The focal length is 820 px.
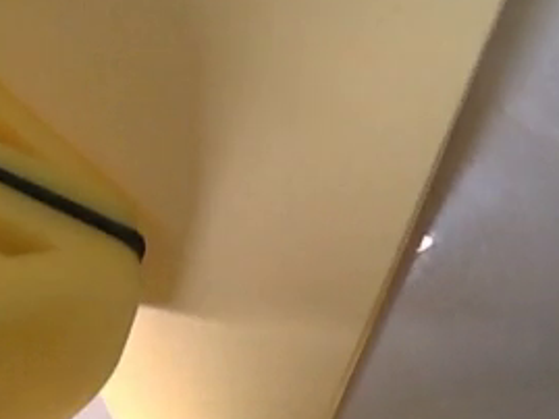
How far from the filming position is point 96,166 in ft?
0.275

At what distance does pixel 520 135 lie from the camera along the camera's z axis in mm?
64

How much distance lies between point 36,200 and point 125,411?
1.55 inches

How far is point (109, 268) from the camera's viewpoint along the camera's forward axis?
6.6 centimetres

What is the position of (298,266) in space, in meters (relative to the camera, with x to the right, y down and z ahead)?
(0.002, 0.005, 0.076)

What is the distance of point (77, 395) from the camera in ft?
0.232

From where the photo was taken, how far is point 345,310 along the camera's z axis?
7.5 cm

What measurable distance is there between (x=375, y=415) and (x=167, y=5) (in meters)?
0.043

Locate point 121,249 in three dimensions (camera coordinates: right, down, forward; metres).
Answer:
(-0.014, 0.004, 0.070)

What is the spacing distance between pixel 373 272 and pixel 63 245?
2.7 cm

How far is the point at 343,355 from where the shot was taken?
0.077m

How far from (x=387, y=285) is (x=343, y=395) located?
0.53 inches

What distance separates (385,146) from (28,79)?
4.1cm

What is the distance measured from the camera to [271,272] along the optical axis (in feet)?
0.256

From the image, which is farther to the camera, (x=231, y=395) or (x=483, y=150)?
(x=231, y=395)

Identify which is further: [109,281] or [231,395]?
[231,395]

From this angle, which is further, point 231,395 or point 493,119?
point 231,395

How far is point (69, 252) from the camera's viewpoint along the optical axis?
6.3 cm

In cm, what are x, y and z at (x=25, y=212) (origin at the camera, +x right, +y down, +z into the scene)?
(-2.0, 0.0, 6.3)

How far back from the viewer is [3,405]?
6.0 centimetres

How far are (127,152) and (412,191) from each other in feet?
0.099
